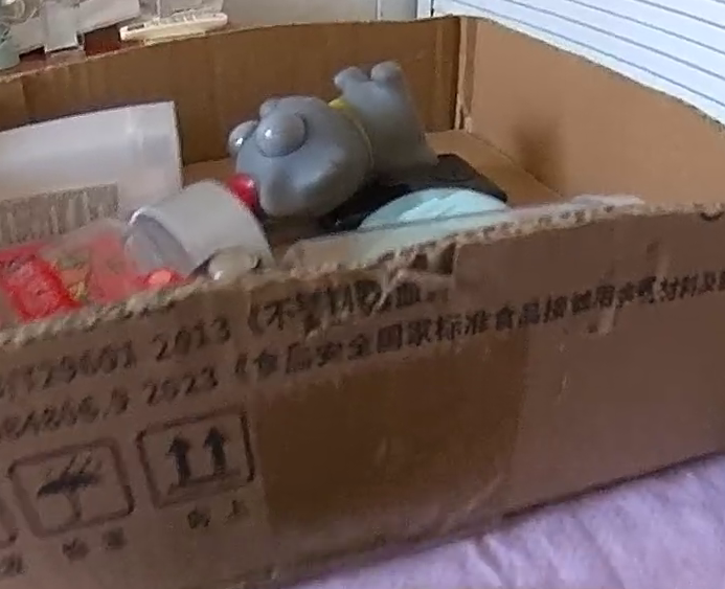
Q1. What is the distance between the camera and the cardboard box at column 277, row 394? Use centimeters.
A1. 13.6cm

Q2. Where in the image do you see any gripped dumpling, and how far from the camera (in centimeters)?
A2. not in frame

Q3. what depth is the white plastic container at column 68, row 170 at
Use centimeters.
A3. 25.2cm

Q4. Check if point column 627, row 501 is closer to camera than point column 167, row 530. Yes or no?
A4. no

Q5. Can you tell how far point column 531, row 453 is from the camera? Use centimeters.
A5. 16.6cm

